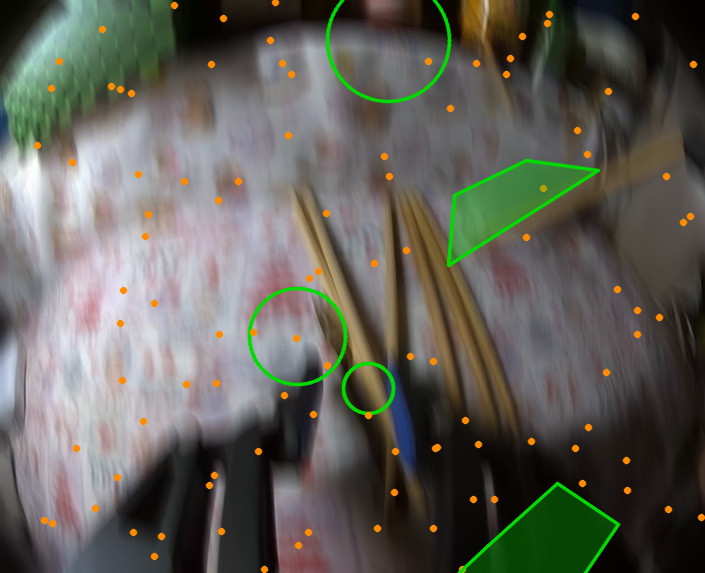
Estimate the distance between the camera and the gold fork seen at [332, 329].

approx. 14.9 centimetres

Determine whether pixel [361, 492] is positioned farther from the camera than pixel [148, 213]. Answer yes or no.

no

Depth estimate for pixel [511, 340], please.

approx. 15.5 centimetres

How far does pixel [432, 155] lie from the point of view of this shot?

approx. 21.4 centimetres

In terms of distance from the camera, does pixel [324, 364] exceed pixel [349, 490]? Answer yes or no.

yes

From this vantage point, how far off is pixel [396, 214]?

approx. 22.3 centimetres

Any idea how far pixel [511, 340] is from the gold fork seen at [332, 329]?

approx. 11.7 centimetres

